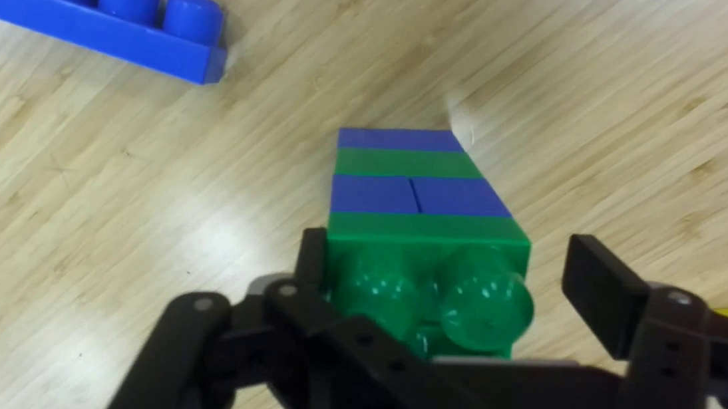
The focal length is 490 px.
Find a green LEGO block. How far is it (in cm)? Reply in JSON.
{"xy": [358, 161], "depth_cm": 21.0}
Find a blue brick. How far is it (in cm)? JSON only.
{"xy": [446, 196], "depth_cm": 17.7}
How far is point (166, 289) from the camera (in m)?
0.323
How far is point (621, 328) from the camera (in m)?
0.130
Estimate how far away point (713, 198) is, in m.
0.287
